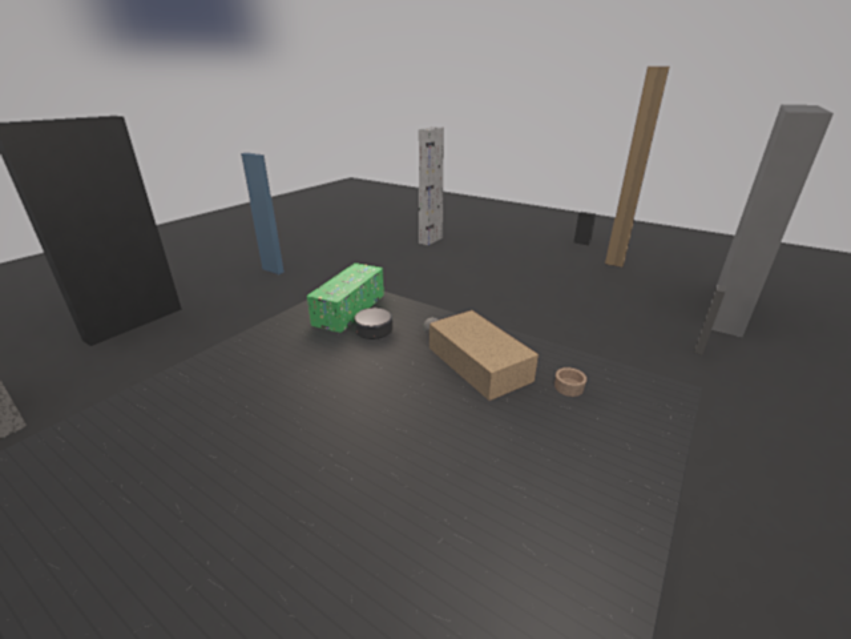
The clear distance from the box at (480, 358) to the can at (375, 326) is 10cm.
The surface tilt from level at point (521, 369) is 89°.
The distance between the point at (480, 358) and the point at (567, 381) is 17cm.
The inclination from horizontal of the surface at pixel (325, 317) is 90°.
